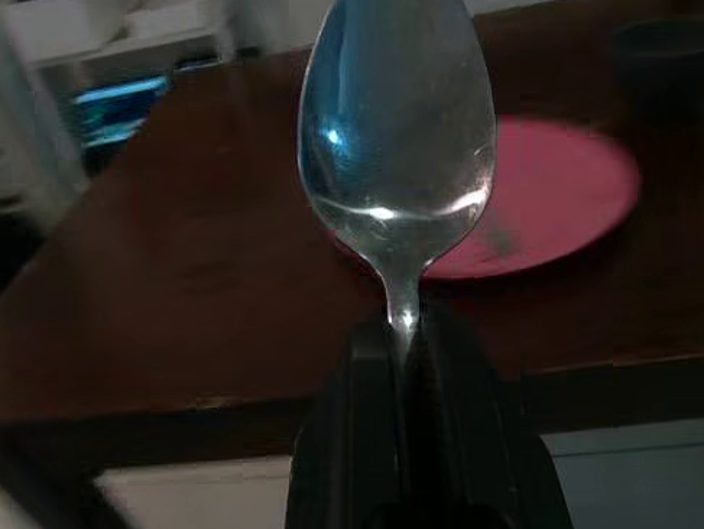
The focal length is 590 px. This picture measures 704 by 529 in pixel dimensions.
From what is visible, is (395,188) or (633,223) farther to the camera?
(633,223)

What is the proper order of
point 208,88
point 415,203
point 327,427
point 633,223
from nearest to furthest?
point 327,427, point 415,203, point 633,223, point 208,88

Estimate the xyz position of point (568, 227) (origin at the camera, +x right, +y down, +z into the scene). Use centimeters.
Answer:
(13.3, -2.3, 36.7)

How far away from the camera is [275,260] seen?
0.41m

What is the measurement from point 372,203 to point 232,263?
31.1 centimetres

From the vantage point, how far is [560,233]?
36.3 cm

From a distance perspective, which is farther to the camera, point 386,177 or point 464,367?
point 386,177

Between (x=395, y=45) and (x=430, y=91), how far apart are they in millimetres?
13

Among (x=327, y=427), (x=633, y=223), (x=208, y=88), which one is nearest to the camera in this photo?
(x=327, y=427)

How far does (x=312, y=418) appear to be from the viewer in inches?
3.14

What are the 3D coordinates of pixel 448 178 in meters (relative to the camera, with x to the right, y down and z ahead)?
(0.020, -0.018, 0.122)

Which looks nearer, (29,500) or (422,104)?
(422,104)

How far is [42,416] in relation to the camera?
1.132 feet

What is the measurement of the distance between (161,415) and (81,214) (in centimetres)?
28.7

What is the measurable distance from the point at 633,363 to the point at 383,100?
0.23 meters

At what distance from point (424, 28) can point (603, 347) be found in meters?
0.23

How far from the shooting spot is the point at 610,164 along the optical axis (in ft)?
1.36

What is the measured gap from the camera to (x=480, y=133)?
124mm

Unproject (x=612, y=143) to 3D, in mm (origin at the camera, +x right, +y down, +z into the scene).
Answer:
(195, -91, 445)

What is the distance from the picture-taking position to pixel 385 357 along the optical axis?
8.6 cm

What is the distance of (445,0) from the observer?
128 mm

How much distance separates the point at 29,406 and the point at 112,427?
5.8 centimetres

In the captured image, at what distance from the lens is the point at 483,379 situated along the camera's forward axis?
82 millimetres
